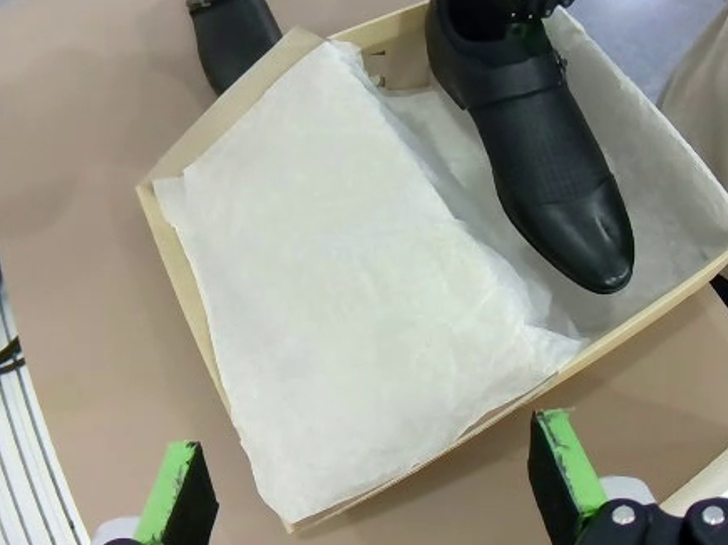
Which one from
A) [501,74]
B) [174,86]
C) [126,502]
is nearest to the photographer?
[501,74]

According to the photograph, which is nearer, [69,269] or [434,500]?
[434,500]

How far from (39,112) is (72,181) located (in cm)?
14.7

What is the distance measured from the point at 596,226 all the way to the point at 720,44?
0.27 meters

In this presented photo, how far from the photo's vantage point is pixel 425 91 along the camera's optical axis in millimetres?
530

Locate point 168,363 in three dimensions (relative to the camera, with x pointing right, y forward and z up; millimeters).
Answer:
(-173, 520, -82)

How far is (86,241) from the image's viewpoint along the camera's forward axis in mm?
587

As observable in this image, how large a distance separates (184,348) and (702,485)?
1.420 feet

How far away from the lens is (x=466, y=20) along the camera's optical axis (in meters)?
0.39

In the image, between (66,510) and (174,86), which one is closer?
(66,510)

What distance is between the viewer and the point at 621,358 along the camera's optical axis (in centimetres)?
46.6

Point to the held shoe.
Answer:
(541, 139)

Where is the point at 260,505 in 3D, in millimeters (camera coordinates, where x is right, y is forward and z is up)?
(-82, 460, -187)

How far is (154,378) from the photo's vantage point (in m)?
0.52

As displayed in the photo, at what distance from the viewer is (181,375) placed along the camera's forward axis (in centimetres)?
51.3

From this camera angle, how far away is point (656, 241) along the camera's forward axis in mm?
434

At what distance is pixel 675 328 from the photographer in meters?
0.47

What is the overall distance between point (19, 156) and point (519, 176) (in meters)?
0.60
